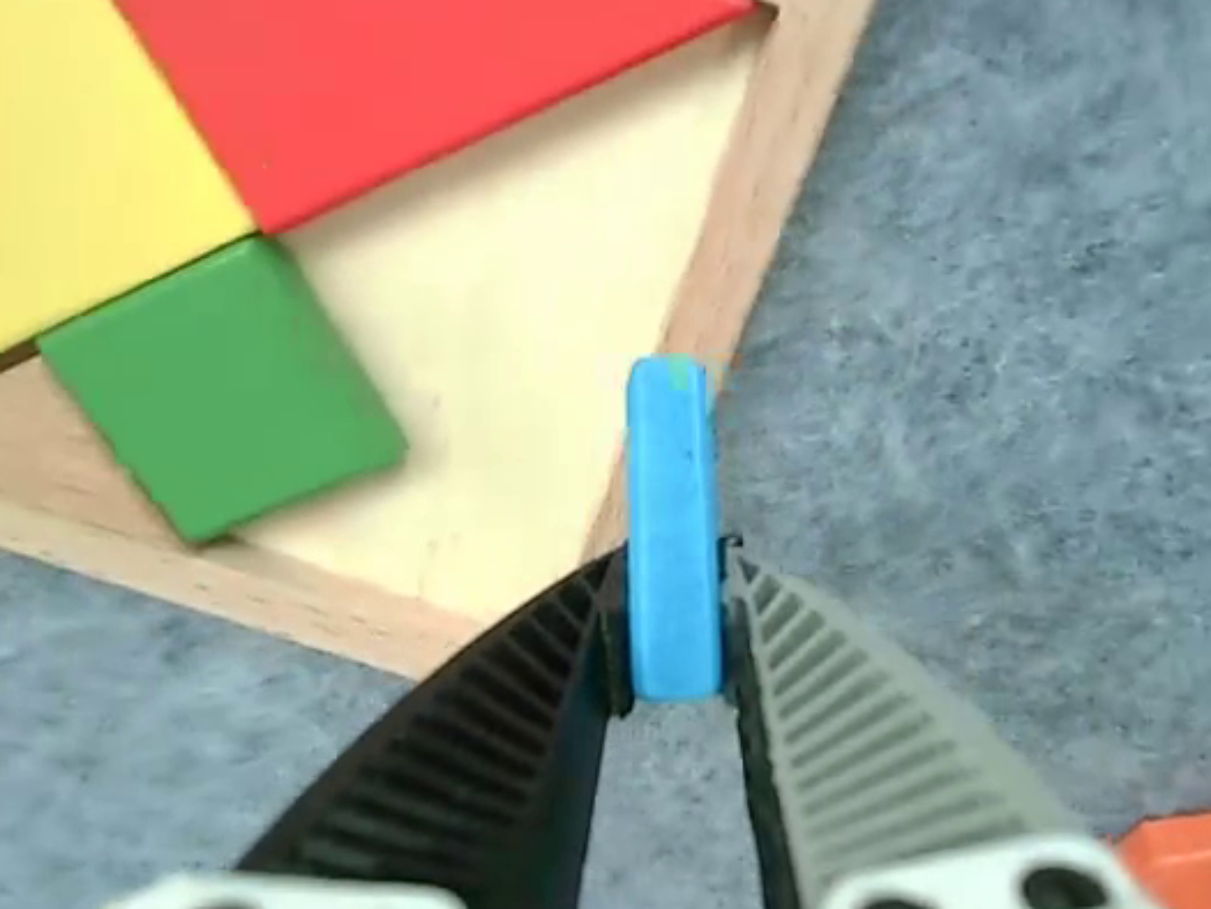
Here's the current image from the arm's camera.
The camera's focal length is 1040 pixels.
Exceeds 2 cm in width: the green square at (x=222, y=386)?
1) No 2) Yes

2)

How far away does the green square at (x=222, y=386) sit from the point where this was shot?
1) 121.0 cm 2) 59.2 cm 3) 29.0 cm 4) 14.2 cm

4)

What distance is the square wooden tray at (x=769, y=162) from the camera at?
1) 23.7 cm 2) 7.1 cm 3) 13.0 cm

3)

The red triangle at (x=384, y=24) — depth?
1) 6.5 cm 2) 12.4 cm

2)

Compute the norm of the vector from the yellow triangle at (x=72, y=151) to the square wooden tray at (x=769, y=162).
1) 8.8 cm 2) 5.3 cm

1)

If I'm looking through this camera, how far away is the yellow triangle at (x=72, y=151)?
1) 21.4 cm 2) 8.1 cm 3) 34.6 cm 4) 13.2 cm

4)

